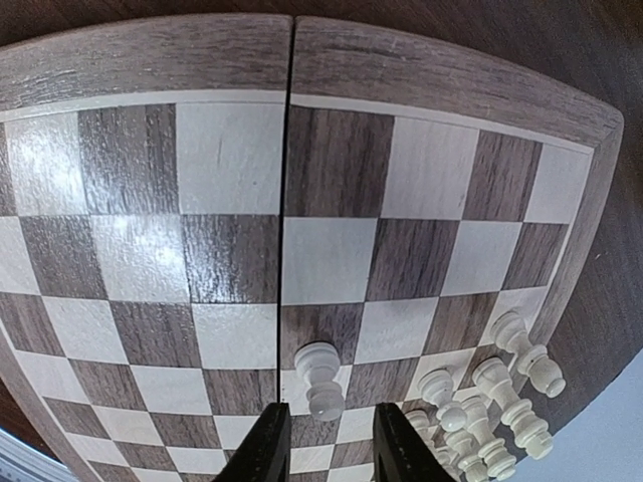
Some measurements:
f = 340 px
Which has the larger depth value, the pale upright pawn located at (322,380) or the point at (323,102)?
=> the pale upright pawn located at (322,380)
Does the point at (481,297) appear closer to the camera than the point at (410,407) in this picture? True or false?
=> true
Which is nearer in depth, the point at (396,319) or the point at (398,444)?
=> the point at (398,444)
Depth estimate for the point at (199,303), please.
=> 10.3 cm
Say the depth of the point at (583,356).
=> 22.3 cm
